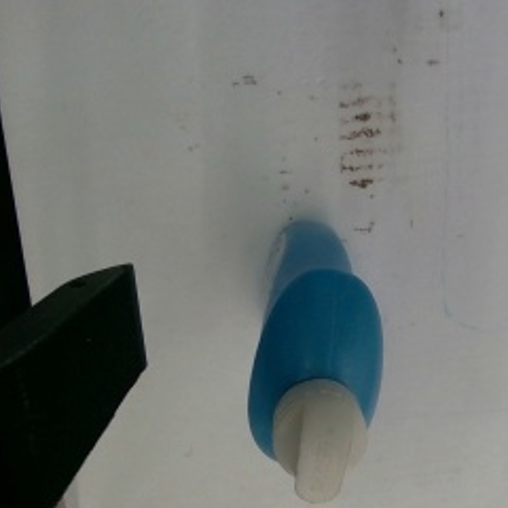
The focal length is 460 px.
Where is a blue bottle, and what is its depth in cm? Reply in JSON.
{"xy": [316, 365], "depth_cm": 16.6}
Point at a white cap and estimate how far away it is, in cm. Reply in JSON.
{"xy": [320, 437], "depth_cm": 15.3}
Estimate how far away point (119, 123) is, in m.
0.307
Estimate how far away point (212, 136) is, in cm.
31.4
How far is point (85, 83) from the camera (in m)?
0.300
